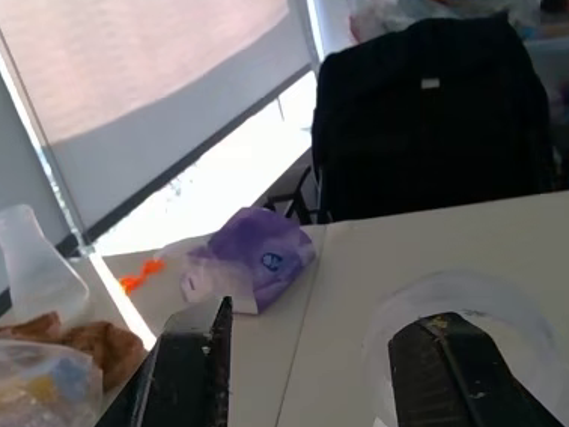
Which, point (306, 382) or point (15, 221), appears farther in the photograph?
point (15, 221)

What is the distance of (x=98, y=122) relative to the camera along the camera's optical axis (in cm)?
116.4

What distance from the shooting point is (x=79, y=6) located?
1.12m

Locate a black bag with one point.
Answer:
[432,115]

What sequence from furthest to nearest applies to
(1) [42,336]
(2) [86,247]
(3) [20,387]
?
(2) [86,247]
(1) [42,336]
(3) [20,387]

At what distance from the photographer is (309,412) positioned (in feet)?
1.42

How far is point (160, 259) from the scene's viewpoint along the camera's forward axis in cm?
74.3

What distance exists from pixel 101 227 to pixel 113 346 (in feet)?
2.10

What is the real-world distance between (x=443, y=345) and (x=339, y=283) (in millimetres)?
518

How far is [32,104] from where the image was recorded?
3.357ft

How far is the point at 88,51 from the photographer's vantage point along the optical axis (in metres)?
1.14

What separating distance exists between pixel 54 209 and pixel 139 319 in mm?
522

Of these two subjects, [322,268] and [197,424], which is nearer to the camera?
[197,424]

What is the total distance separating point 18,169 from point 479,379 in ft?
3.38

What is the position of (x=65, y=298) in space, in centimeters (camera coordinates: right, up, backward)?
(-24.6, -9.5, -64.7)

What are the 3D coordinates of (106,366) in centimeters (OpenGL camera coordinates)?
(-16.1, -13.8, -51.7)

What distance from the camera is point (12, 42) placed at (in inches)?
39.01

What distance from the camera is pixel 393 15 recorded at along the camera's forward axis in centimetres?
156.9
